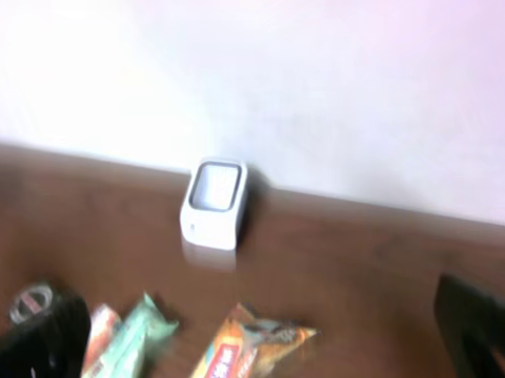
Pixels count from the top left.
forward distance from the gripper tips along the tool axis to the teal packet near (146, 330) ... 0.21 m.
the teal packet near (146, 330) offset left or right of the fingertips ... Left: 0.12 m.
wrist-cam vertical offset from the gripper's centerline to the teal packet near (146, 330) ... Down: 0.24 m.
